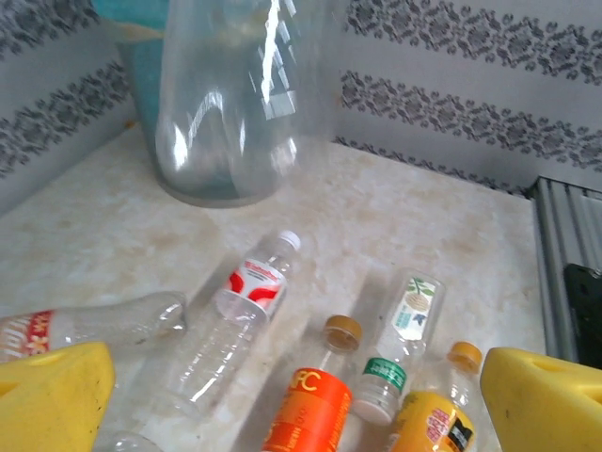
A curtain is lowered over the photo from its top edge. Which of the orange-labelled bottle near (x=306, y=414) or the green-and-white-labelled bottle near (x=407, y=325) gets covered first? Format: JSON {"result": "the green-and-white-labelled bottle"}
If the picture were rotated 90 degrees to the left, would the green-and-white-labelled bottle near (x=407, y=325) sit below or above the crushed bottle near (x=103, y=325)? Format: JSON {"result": "above"}
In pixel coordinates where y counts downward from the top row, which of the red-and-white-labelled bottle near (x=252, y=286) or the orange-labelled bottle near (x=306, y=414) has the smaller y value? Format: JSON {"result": "the red-and-white-labelled bottle"}
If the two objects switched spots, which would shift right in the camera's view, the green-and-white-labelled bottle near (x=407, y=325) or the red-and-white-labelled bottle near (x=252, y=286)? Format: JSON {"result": "the red-and-white-labelled bottle"}
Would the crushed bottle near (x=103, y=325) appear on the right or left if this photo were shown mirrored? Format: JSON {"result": "right"}
